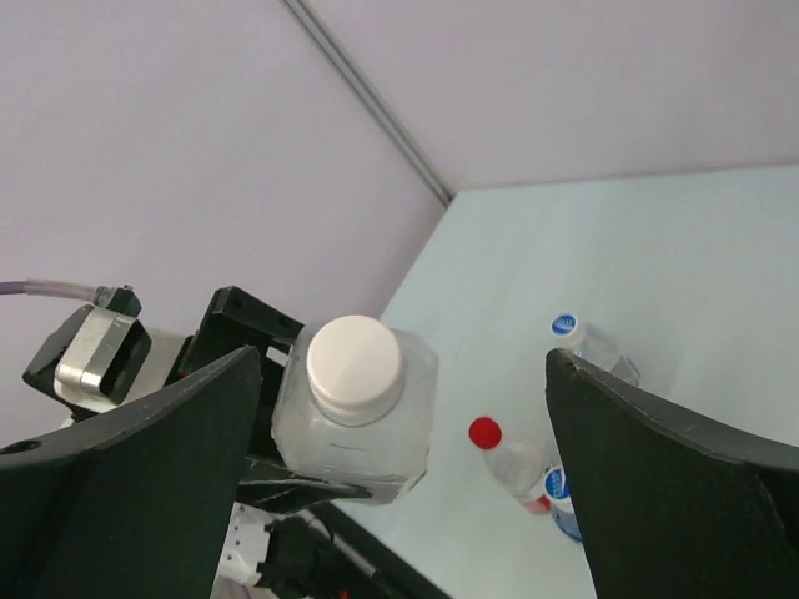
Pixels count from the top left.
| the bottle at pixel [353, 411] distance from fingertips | 6 centimeters |
